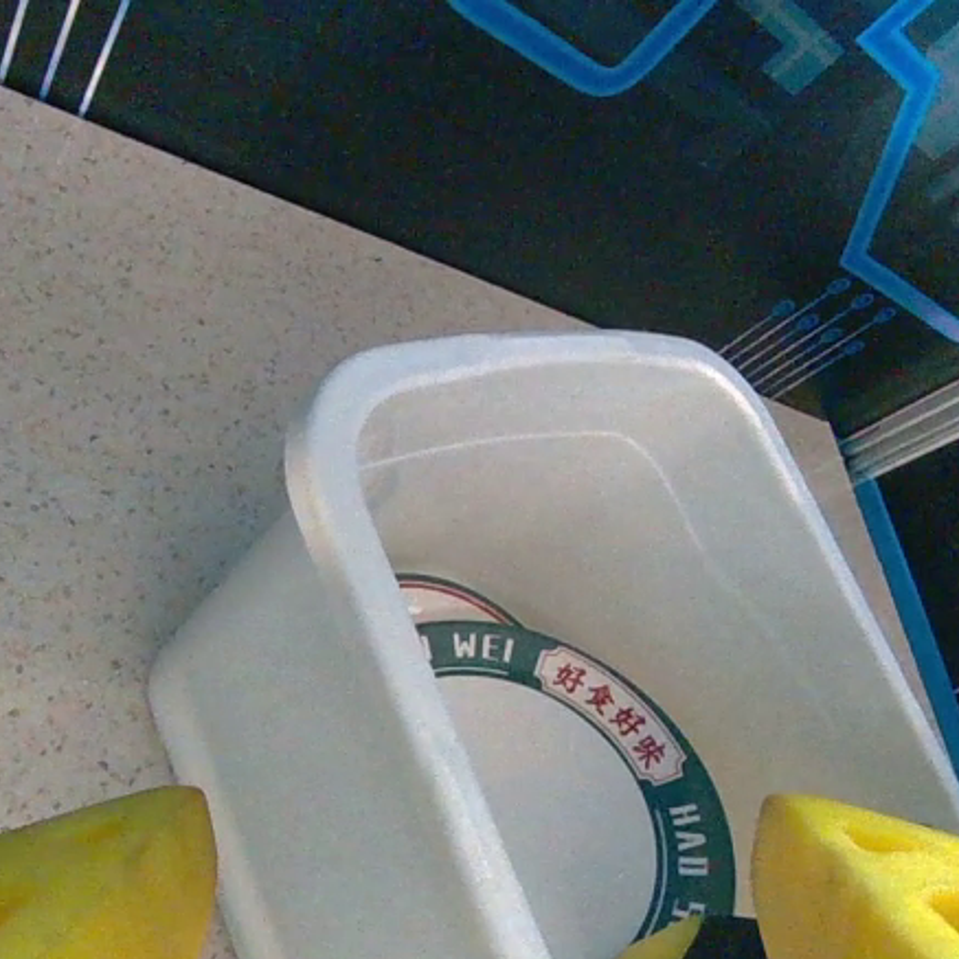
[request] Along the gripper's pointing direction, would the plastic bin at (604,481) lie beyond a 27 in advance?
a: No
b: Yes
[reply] a
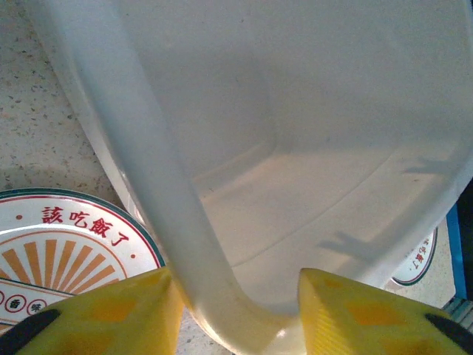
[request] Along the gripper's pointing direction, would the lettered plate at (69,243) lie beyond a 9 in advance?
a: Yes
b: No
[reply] b
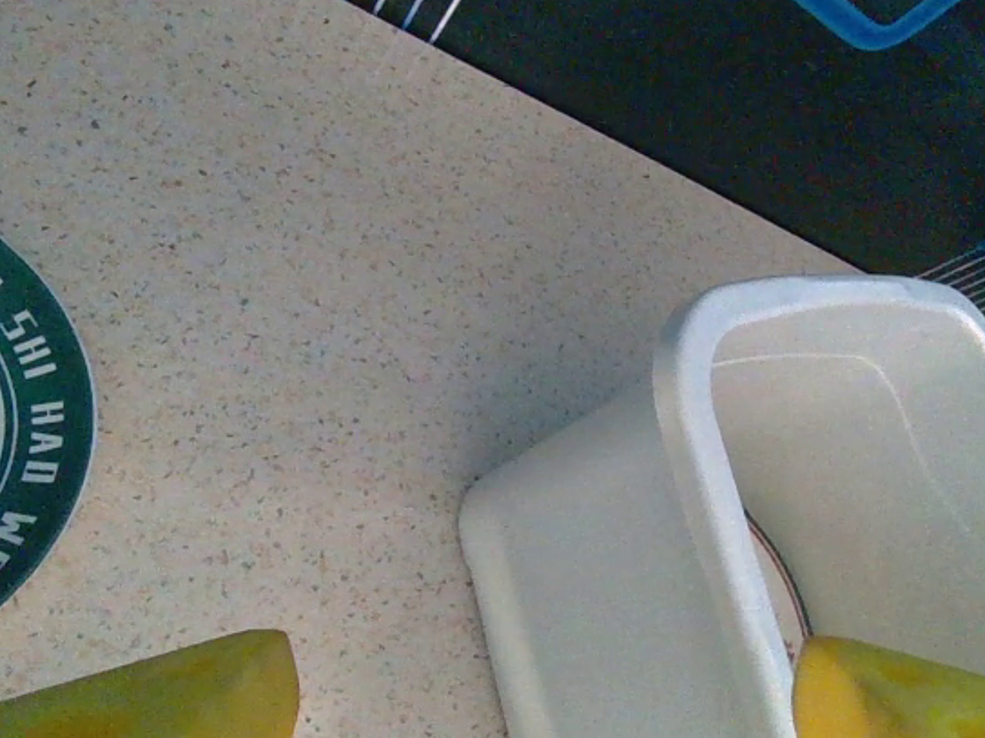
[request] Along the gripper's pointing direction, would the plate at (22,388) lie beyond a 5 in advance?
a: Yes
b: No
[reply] a
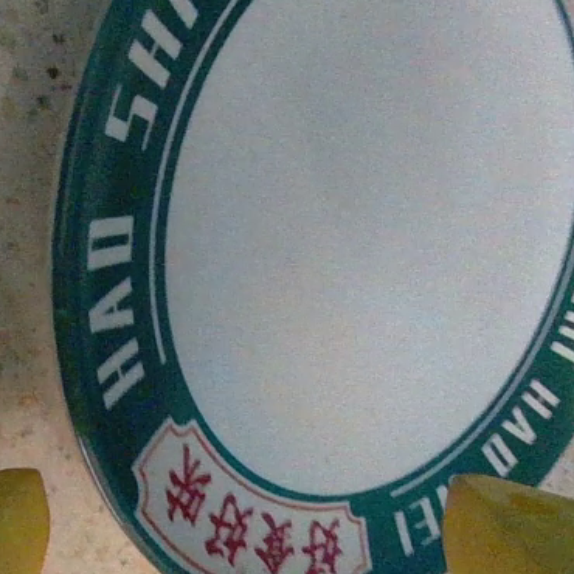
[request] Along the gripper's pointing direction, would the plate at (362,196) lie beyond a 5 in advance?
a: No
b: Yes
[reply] a
